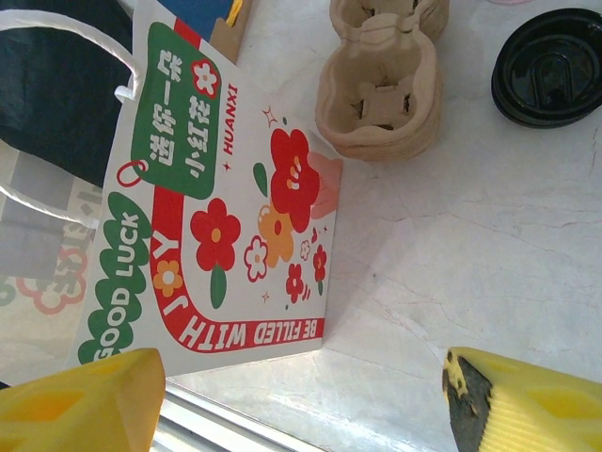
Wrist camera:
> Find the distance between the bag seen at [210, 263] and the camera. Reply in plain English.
The photo places the bag seen at [210, 263] at a depth of 22.8 centimeters.
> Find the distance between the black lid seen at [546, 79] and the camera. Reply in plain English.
The photo places the black lid seen at [546, 79] at a depth of 31.3 centimeters.
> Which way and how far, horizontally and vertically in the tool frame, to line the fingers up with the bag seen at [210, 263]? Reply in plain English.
In the gripper's frame, pointing the fingers straight at the bag seen at [210, 263] calls for a shift of 5.5 centimeters left and 4.8 centimeters down.
